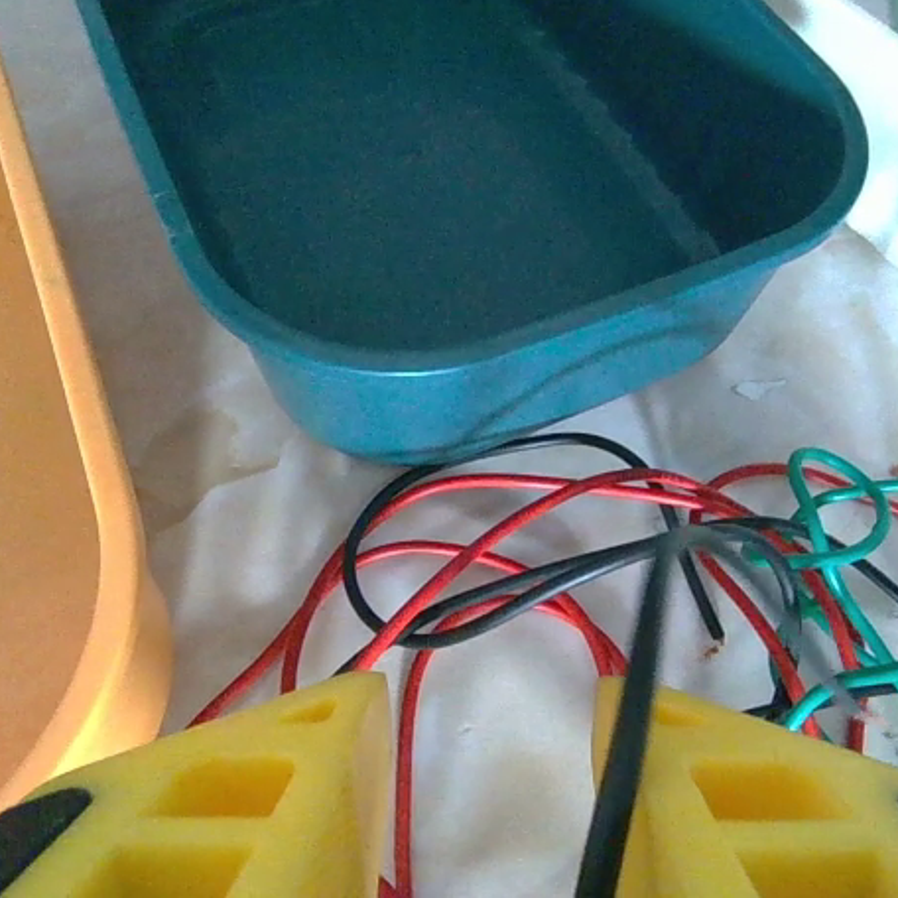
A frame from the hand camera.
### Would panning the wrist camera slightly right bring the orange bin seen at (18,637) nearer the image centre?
no

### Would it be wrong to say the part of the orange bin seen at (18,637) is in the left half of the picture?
no

